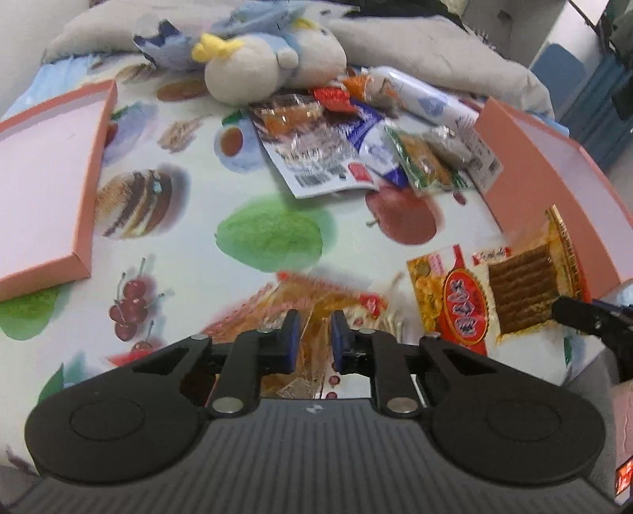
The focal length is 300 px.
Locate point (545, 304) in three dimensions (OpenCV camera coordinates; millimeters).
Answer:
(158, 39, 156)

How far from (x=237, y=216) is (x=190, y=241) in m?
0.049

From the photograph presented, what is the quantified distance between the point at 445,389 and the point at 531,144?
349mm

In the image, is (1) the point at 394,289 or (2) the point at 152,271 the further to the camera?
(1) the point at 394,289

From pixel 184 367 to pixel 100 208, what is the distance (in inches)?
9.22

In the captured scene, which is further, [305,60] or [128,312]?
[305,60]

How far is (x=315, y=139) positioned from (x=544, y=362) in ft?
1.211

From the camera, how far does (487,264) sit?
0.629 ft

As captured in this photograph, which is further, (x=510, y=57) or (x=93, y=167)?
(x=510, y=57)

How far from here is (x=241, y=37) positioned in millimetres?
291

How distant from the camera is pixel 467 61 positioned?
21.38 inches

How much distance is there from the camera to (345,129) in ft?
1.170

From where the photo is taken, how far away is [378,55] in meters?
0.482

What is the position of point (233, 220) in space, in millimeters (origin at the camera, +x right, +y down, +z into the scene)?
(-73, -24, 255)

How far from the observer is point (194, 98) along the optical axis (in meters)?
0.347

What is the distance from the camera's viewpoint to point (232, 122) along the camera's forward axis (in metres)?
0.332

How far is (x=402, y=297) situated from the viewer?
0.247 m

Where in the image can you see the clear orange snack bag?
[316,300]
